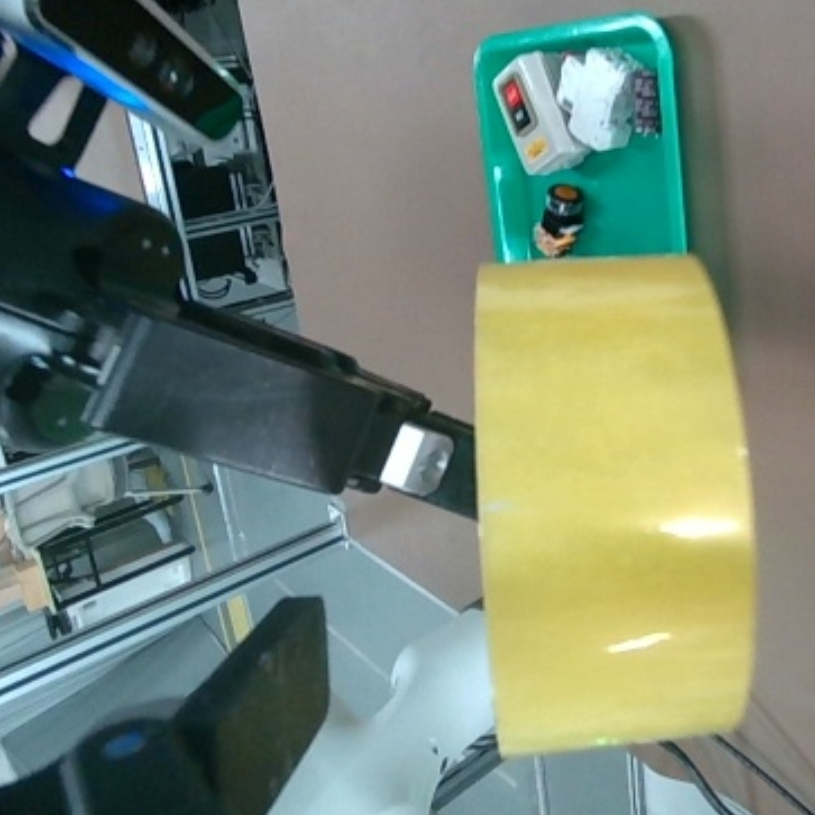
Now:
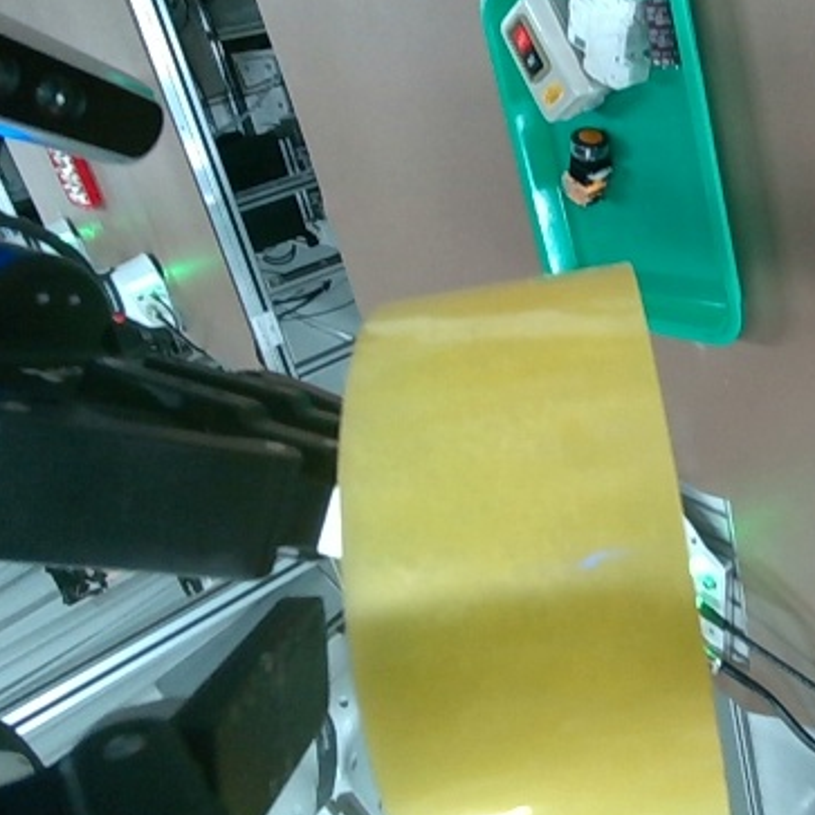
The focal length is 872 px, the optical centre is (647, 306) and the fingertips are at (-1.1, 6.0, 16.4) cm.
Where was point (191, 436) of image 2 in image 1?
[291, 363]
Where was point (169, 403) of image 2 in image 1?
[262, 339]
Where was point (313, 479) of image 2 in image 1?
[384, 415]
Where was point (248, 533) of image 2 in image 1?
[333, 453]
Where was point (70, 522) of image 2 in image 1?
[196, 415]
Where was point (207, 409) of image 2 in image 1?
[296, 348]
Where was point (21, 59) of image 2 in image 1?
[158, 39]
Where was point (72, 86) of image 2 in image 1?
[186, 69]
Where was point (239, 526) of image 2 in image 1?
[328, 445]
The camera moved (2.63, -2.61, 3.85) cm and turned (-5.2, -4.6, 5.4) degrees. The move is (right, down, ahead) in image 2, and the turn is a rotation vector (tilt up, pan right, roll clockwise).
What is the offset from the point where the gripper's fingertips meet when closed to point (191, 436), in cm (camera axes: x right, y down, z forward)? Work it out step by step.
In image 1: (291, 363)
Lens distortion: small
With the camera's turn undone = (291, 363) rotated by (5.2, 4.6, -5.4) degrees = (374, 312)
Parallax in x = 374 - 191 = 183 px
Pixels from centre = 374 - 647 = -273 px
Depth = (focal length * move right - pixels from centre * move ahead) / parallax = (872 * 2.63 - (-273) * 3.85) / 183 = (2293.36 - (-1051.05)) / 183 = 3344.41 / 183 = 18.3 cm
Right of the camera = (x - centre x) * depth / focal length = (191 - 647) * 18.3 / 872 = -9.6 cm
Down from the camera = (y - centre y) * depth / focal length = (436 - 306) * 18.3 / 872 = 2.7 cm
Offset = (right, down, depth) - fingertips = (-9.6, 2.7, 18.3) - (-1.1, 6.0, 16.4) = (-8.5, -3.3, 1.9) cm
Between the fingers? no
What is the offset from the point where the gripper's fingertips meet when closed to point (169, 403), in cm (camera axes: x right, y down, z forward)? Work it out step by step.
In image 1: (262, 339)
Lens distortion: small
With the camera's turn undone = (262, 339) rotated by (5.2, 4.6, -5.4) degrees = (344, 292)
Parallax in x = 344 - 169 = 175 px
Pixels from centre = 344 - 647 = -303 px
Depth = (focal length * move right - pixels from centre * move ahead) / parallax = (872 * 2.63 - (-303) * 3.85) / 175 = (2293.36 - (-1166.55)) / 175 = 3459.91 / 175 = 19.8 cm
Right of the camera = (x - centre x) * depth / focal length = (169 - 647) * 19.8 / 872 = -10.9 cm
Down from the camera = (y - centre y) * depth / focal length = (403 - 306) * 19.8 / 872 = 2.2 cm
Offset = (right, down, depth) - fingertips = (-10.9, 2.2, 19.8) - (-1.1, 6.0, 16.4) = (-9.8, -3.8, 3.4) cm
Between the fingers? no
